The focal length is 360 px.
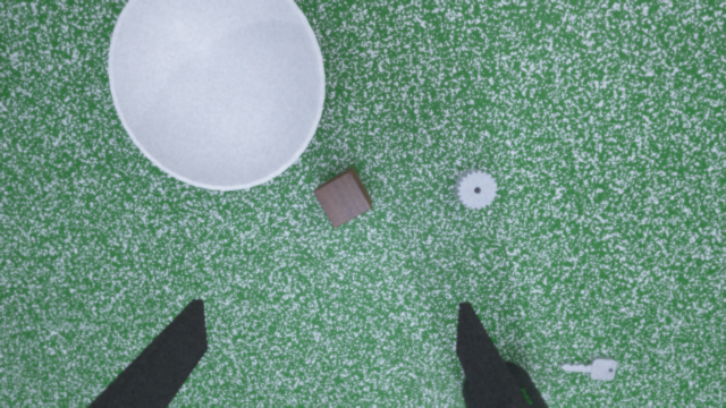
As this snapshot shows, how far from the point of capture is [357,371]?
34.9cm

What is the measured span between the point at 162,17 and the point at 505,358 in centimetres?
40.2

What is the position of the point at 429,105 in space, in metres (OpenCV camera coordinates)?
(0.054, -0.080, 0.296)

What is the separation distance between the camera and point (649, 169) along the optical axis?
0.299 metres

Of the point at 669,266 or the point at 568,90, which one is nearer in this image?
the point at 568,90

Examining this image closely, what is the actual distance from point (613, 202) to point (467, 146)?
0.132 metres

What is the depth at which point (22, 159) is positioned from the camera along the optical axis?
0.318 metres

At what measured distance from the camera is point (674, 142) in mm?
294

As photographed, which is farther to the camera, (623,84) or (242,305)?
(242,305)

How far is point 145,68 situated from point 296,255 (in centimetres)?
18.8

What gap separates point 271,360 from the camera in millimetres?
350

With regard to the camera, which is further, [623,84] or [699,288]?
[699,288]

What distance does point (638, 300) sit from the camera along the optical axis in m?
0.323

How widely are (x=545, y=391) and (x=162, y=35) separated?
1.476 ft

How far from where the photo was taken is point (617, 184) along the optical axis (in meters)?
0.303

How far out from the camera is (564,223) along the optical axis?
311 millimetres

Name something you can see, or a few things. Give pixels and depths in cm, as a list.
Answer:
- key [594, 367]: 33.5 cm
- bowl [217, 86]: 29.5 cm
- cube [343, 197]: 28.0 cm
- gear [481, 190]: 29.1 cm

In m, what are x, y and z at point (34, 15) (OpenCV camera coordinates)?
(-0.265, -0.152, 0.293)
